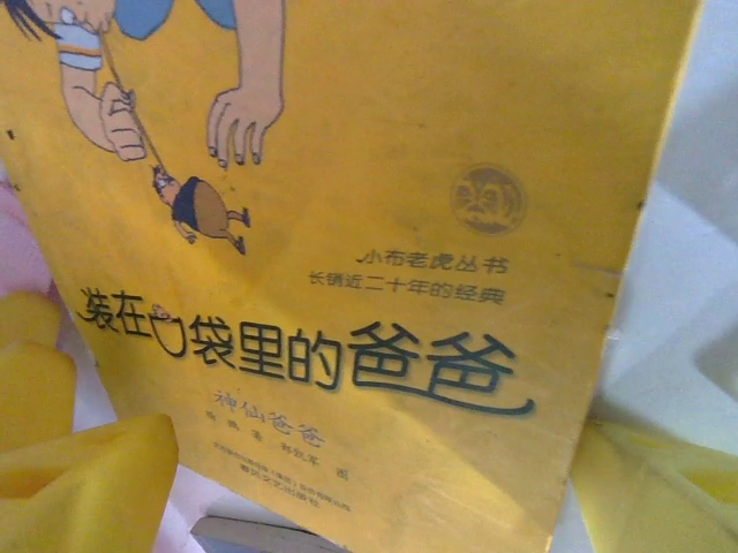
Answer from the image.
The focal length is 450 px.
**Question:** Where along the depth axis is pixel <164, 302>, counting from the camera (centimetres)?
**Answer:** about 11.0 cm

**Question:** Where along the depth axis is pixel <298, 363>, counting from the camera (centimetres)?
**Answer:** about 9.7 cm

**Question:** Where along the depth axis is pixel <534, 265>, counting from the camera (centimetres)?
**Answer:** about 6.5 cm

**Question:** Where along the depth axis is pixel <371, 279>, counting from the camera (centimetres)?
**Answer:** about 7.8 cm

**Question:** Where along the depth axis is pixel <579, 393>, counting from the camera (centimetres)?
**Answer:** about 7.2 cm

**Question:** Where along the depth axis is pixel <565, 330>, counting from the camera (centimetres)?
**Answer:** about 6.8 cm

